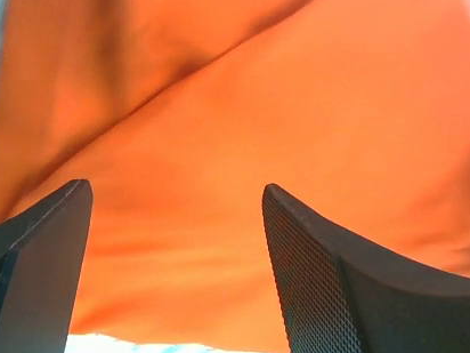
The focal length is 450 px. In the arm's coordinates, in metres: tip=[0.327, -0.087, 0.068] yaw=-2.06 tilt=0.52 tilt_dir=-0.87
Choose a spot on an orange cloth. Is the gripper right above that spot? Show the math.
Orange cloth: at (207, 49)
Spot straight below the gripper: (151, 138)
Error right in the image ~ 0.024 m
Error up in the image ~ 0.038 m
Image right, in the arm's axes = (cos(yaw), sin(yaw)) = (cos(-2.06), sin(-2.06)) = (-0.470, -0.883)
Image up, in the arm's axes = (-sin(yaw), cos(yaw)) = (0.883, -0.470)
Move = error right * image right + error up * image up = 0.024 * (-0.470, -0.883) + 0.038 * (0.883, -0.470) = (0.022, -0.039) m
Target = tip + move = (0.327, -0.087) + (0.022, -0.039) = (0.349, -0.126) m
Length of the move = sqrt(0.022**2 + (-0.039)**2) = 0.045 m
Lined up (within 0.02 m)? 0.045 >= 0.02, so no
